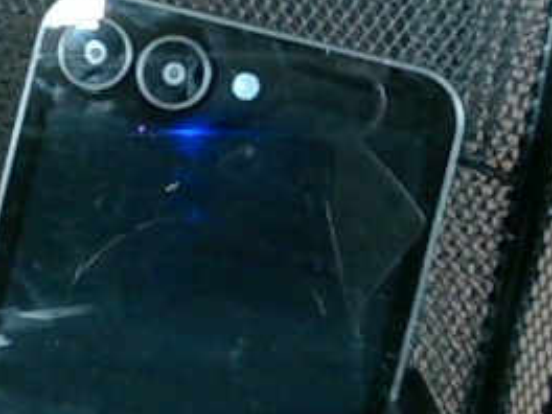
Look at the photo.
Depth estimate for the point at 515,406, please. 7.2 inches.
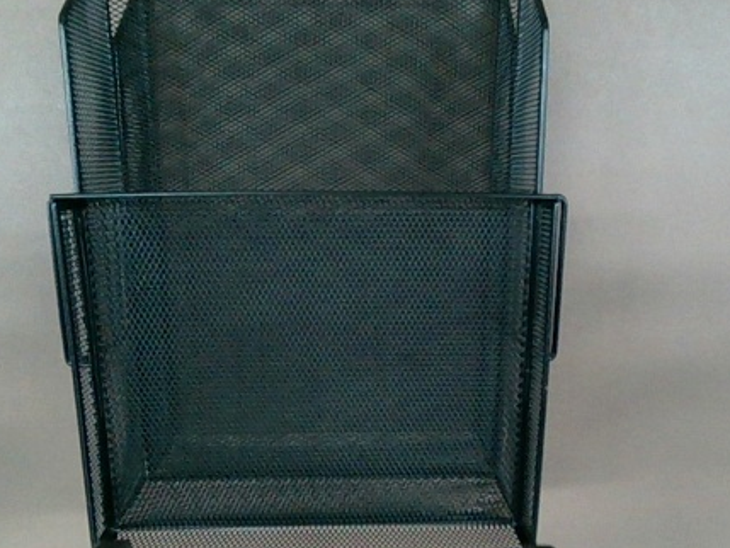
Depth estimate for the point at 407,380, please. 19.5 inches.
